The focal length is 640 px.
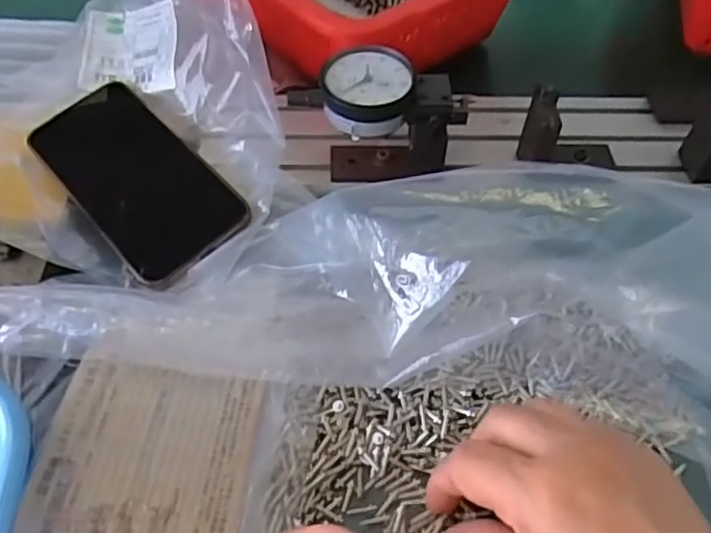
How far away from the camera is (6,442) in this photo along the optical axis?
252 mm

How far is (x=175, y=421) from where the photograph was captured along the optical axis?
30.5 centimetres

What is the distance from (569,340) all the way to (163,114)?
0.302 metres

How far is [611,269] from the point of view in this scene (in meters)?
0.362

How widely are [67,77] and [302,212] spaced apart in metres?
0.225

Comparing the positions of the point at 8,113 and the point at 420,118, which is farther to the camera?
the point at 8,113

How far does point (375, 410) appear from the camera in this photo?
0.336 metres

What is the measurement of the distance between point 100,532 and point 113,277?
0.498ft

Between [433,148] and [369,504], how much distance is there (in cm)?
20.5

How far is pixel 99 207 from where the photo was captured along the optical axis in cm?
39.2

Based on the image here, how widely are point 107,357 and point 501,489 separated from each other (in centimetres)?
19.8

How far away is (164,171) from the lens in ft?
1.338

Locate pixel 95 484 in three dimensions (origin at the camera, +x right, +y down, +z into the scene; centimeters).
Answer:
(-11.4, 9.5, 27.9)

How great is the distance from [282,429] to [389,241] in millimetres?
110

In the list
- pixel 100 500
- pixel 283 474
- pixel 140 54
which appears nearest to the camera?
pixel 100 500

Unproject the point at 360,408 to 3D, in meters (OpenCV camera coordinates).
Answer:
(0.003, 0.075, 0.336)

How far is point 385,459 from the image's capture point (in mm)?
319

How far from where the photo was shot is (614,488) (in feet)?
0.784

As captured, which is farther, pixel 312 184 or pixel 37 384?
pixel 312 184

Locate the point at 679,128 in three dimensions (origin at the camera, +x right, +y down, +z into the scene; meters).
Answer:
(0.222, -0.094, 0.437)

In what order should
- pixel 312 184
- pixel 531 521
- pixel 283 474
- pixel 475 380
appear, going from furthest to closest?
pixel 312 184, pixel 475 380, pixel 283 474, pixel 531 521

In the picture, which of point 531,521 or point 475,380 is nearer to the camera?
point 531,521

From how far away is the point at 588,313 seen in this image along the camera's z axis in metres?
0.369
